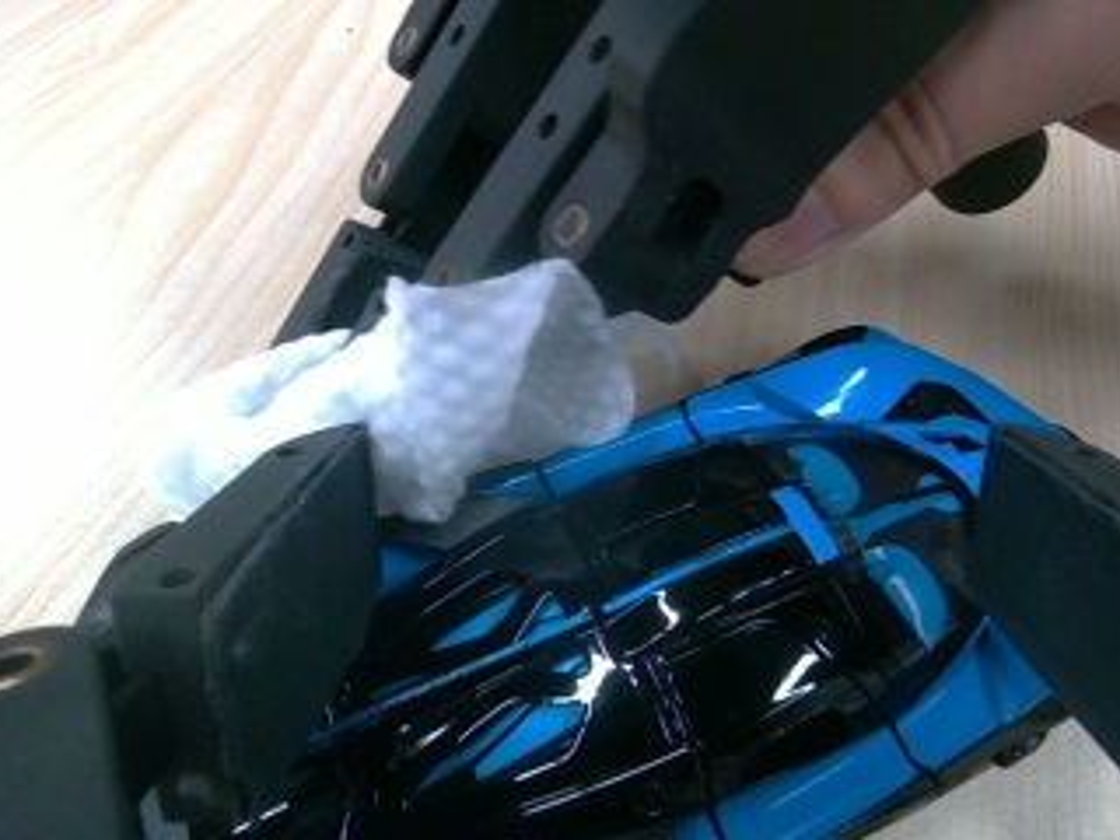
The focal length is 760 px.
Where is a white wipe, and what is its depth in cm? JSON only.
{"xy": [484, 376], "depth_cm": 8.9}
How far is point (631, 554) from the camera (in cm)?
9.3
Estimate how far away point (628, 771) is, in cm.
8.3
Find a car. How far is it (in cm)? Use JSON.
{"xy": [687, 656], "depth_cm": 8.6}
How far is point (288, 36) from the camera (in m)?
0.226
